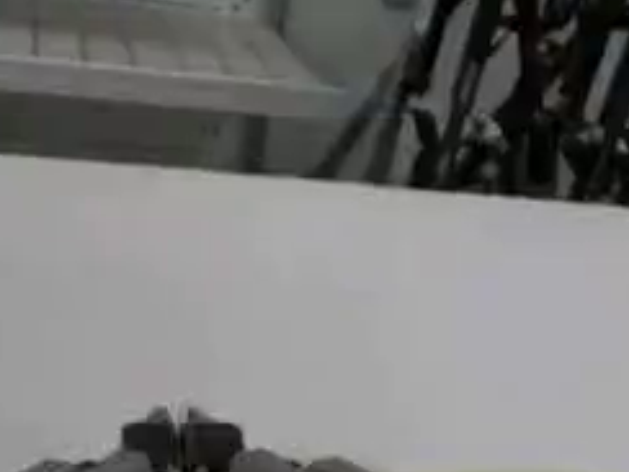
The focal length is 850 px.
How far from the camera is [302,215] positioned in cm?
51.0

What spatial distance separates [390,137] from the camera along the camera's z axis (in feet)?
3.18

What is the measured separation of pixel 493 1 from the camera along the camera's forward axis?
118.3 cm

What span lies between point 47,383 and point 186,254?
13.6 centimetres

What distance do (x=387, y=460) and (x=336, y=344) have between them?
0.07 metres

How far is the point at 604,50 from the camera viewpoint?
4.196 ft

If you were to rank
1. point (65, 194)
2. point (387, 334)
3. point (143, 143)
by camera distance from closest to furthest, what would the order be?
point (387, 334) → point (65, 194) → point (143, 143)

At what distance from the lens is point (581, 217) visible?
24.12 inches

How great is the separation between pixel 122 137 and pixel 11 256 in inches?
38.10

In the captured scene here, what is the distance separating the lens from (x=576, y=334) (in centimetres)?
44.8

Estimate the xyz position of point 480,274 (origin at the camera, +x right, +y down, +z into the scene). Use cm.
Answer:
(8.6, 2.1, 49.0)

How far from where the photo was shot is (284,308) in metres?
0.40

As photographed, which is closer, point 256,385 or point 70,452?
point 70,452

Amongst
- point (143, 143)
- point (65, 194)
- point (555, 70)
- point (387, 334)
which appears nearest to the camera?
point (387, 334)

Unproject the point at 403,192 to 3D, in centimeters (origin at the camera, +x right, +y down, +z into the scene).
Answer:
(5.5, -2.9, 58.1)

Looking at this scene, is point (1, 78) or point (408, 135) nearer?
point (1, 78)

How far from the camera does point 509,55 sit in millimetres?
1185

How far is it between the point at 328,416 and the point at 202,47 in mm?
856

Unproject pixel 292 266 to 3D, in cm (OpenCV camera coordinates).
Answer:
(-1.3, 1.6, 44.3)

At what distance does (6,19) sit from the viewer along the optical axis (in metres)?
1.04

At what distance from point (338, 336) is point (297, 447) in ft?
0.29

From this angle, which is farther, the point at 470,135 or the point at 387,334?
the point at 470,135

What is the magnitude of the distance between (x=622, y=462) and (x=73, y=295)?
0.752 ft
